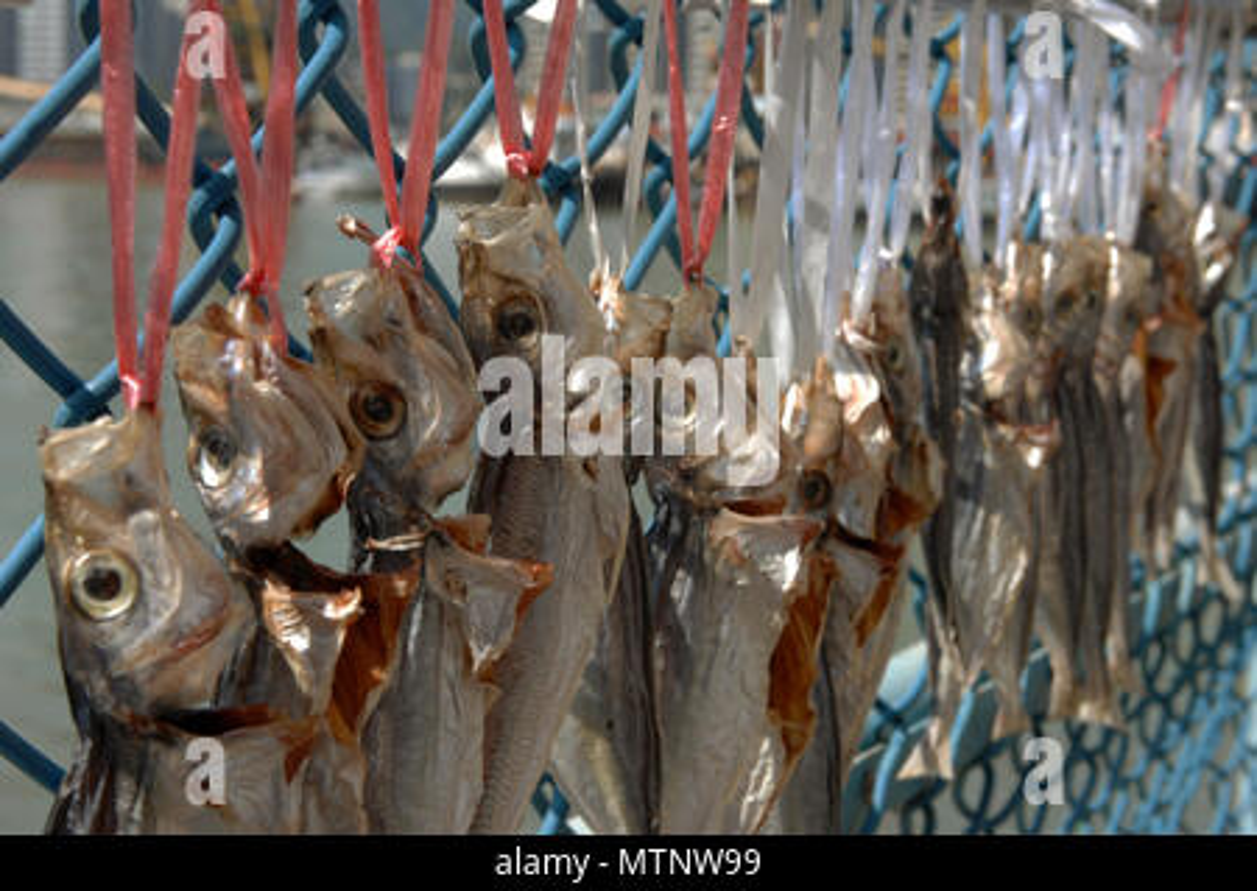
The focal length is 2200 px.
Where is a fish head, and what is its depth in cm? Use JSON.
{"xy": [132, 576], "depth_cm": 44.1}
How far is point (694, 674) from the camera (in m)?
0.56
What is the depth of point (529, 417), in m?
0.51
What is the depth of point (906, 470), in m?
0.64
